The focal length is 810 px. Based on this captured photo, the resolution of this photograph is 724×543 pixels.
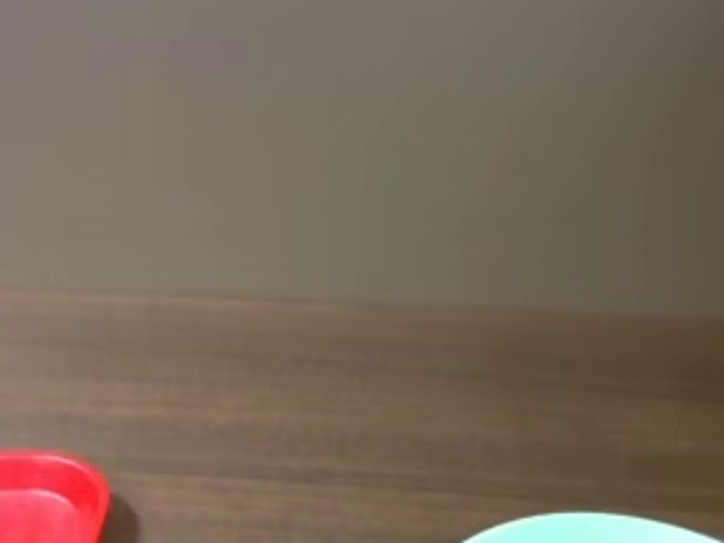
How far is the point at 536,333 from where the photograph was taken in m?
0.588

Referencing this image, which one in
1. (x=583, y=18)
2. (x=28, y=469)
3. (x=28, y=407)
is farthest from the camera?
(x=583, y=18)

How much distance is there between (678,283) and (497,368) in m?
0.185

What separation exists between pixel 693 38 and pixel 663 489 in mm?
318

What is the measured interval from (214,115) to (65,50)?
10.8 cm

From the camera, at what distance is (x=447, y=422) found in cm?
47.2

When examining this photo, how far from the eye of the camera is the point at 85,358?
53.4 cm

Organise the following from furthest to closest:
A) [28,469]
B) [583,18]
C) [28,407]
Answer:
[583,18], [28,407], [28,469]

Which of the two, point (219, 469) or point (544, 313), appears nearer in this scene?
point (219, 469)

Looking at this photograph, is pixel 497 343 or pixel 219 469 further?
pixel 497 343

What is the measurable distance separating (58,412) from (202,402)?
0.082 m

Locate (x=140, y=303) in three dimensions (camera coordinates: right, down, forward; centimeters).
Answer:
(-16.6, 2.5, 61.4)

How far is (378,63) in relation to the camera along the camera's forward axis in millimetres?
568

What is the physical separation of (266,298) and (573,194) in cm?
24.6

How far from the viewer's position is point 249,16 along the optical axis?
1.836 ft

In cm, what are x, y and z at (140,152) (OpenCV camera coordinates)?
(-15.9, -8.5, 59.5)

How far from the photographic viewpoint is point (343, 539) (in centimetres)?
37.6

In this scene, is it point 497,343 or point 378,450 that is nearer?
point 378,450

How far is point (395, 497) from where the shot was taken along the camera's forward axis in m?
0.408

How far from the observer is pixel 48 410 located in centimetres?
47.5

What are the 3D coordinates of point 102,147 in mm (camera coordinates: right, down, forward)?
(-186, -88, 595)

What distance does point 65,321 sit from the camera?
584mm

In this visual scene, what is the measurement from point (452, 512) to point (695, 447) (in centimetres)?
16.3
